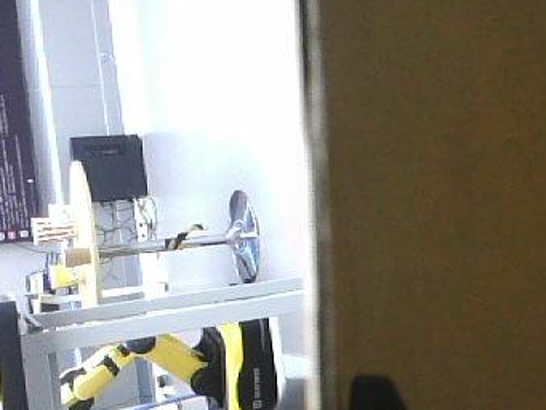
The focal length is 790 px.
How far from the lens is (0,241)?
17.489 feet

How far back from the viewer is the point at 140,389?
5.223 metres

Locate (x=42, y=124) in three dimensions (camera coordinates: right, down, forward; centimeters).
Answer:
(-151.5, -53.2, 544.0)

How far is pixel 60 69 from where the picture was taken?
215.14 inches

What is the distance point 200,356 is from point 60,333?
195.2 cm

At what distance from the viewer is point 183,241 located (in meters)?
4.377

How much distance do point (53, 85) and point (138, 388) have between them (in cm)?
207.7

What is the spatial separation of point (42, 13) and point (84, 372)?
2817mm

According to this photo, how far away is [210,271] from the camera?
4389mm

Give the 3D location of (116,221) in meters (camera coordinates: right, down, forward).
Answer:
(-1.069, 0.118, 5.552)

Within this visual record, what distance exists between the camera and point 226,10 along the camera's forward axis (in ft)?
12.501

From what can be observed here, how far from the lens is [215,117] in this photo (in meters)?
4.060

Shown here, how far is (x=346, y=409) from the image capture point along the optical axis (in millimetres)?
106

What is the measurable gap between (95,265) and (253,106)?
98.8cm

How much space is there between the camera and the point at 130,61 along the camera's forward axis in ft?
17.883

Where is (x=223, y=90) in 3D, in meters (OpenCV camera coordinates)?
(-0.238, -0.557, 3.905)
